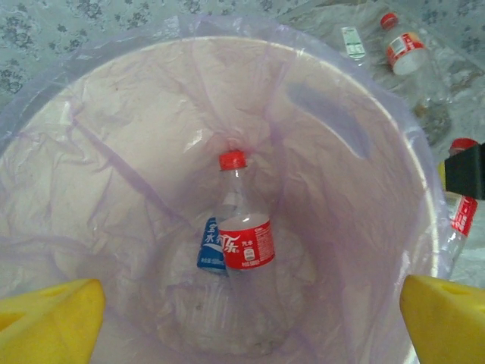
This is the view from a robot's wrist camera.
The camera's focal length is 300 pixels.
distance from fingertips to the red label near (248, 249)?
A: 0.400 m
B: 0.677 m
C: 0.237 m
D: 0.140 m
C
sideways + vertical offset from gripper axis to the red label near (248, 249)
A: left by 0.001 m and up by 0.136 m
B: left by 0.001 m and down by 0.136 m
B
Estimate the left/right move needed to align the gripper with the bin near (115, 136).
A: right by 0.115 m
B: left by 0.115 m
B
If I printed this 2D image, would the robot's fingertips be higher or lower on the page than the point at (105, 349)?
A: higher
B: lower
A
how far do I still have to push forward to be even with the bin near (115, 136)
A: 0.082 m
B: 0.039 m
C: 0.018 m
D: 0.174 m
D
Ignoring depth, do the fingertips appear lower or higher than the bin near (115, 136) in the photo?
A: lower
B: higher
A
